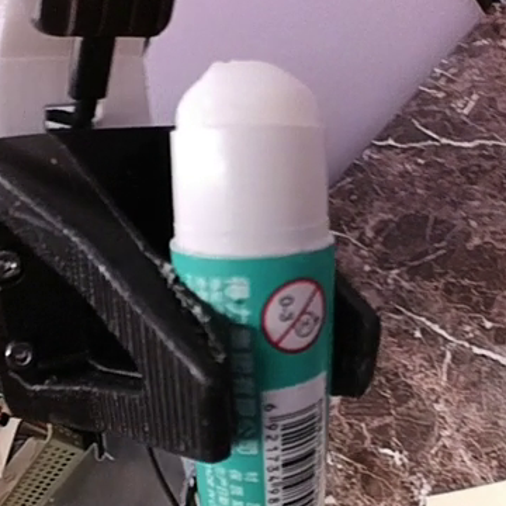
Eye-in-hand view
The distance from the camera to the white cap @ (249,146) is 5.6 centimeters.
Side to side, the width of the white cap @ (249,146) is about 2.0 centimeters.
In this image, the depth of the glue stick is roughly 5.9 centimeters.
